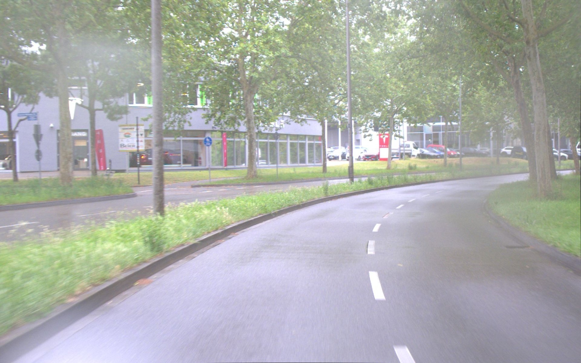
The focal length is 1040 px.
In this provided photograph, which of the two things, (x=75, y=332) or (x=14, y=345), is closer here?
(x=14, y=345)

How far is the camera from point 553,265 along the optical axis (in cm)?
1661

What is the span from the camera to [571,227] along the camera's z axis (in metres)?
21.8

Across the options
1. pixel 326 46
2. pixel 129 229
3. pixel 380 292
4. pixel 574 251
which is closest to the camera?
pixel 380 292

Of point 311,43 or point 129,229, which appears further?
point 311,43

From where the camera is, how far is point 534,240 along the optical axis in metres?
20.9

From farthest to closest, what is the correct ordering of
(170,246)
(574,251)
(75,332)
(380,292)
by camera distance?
(574,251) → (170,246) → (380,292) → (75,332)

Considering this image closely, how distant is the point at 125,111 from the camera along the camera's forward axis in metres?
64.2

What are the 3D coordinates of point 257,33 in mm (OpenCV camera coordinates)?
(-1978, -9197, 66458)

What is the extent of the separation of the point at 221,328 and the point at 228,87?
58774 mm

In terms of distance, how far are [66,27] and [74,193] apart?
809 cm

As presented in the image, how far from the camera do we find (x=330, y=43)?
64.0 meters

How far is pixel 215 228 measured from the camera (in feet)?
65.8

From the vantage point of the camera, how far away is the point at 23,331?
847cm

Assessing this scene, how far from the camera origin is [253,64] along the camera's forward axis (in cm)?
6585

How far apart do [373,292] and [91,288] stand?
358 cm

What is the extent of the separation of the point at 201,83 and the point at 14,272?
5556 cm

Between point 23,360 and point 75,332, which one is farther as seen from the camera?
point 75,332

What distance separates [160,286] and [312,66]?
60.6m

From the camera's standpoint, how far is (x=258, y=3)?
58.9 metres

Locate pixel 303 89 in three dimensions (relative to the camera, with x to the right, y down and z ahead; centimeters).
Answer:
(103, -585, 6907)

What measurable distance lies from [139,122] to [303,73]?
46.2 ft

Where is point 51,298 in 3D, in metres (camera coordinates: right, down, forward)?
(-2.23, 1.13, 9.79)
